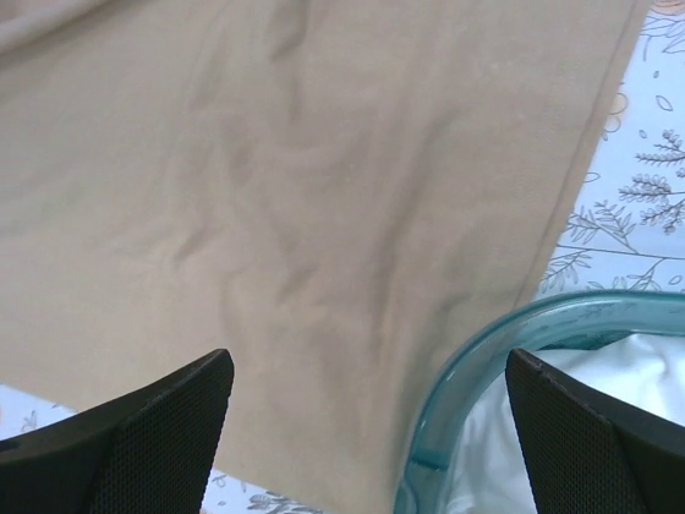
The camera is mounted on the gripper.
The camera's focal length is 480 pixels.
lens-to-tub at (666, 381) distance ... 8.4in.
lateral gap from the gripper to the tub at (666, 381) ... Right: 5.2in.
